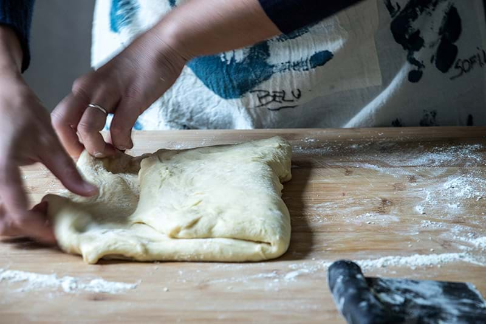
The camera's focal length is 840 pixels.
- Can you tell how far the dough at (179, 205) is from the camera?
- 98.1 centimeters
